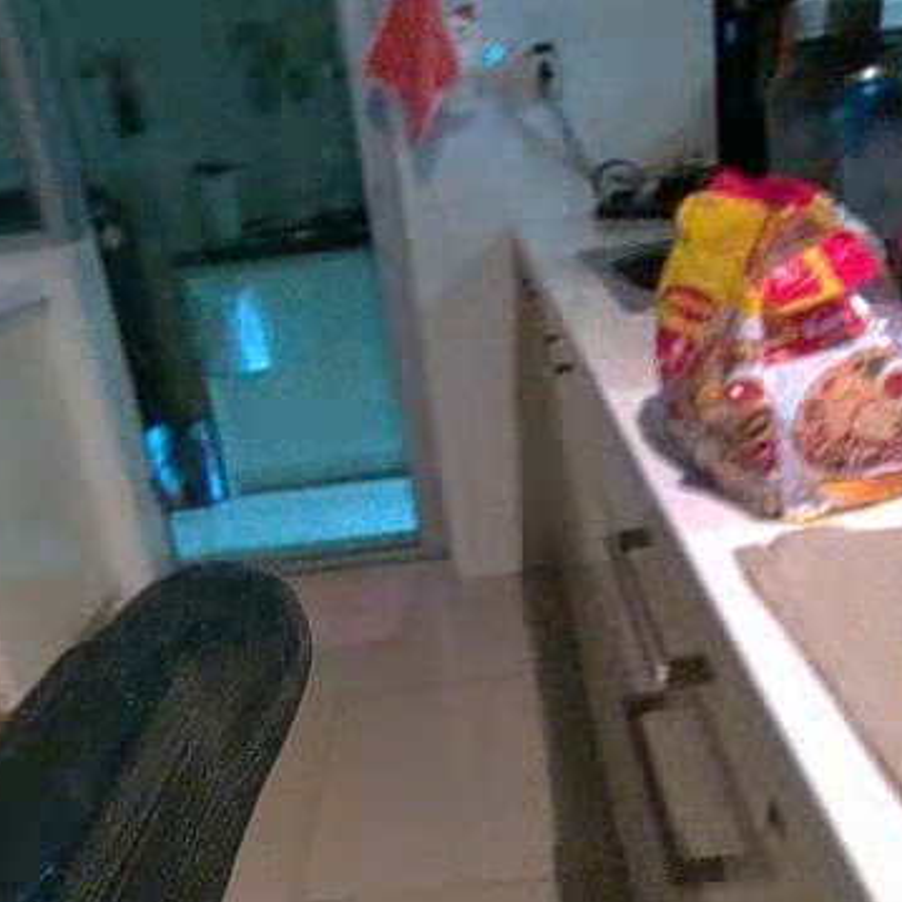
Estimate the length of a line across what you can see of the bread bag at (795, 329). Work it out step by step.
True size ~ 16.5 cm
Endpoints: (795, 177), (795, 521)
Size in pixels = 521 - 177 = 344 px
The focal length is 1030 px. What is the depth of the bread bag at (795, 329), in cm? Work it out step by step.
Distance = focal length * true size / size in pixels = 1030 * 16.5 / 344 = 49.4 cm
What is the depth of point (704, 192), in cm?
53.2
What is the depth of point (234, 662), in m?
0.085
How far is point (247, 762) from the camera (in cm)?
8.8
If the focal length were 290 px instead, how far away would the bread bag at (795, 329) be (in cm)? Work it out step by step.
Distance = focal length * true size / size in pixels = 290 * 16.5 / 344 = 13.9 cm
